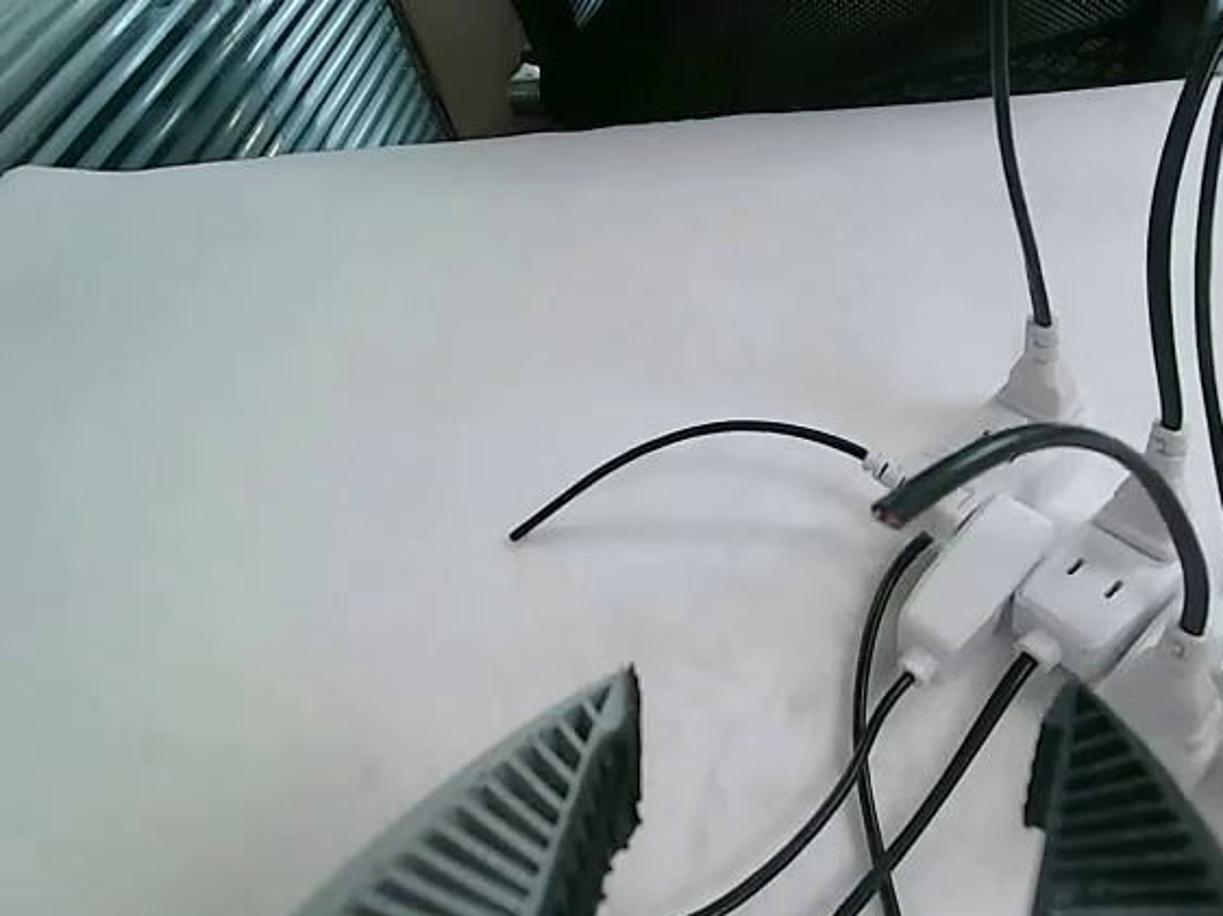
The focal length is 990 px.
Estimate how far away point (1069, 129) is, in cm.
34.3
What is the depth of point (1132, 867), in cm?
9.3
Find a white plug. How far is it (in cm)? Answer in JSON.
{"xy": [969, 577], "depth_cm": 24.0}
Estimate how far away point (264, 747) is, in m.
0.266
